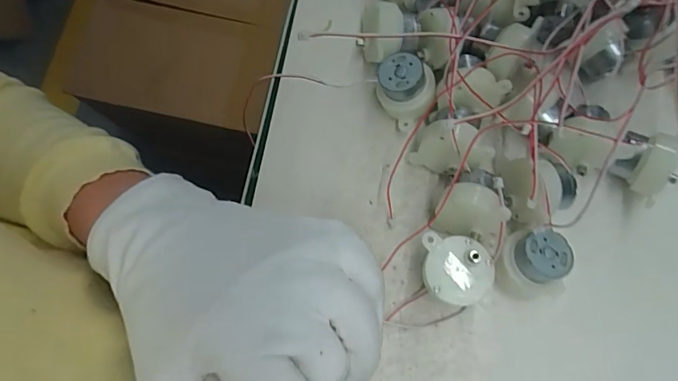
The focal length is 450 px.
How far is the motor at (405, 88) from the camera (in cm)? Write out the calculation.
Endpoints: (405, 52), (405, 132)
True size ~ 4.3 cm
Apparent size = 132 - 52 = 80 px
Distance = focal length * true size / apparent size = 450 * 4.3 / 80 = 24.2 cm
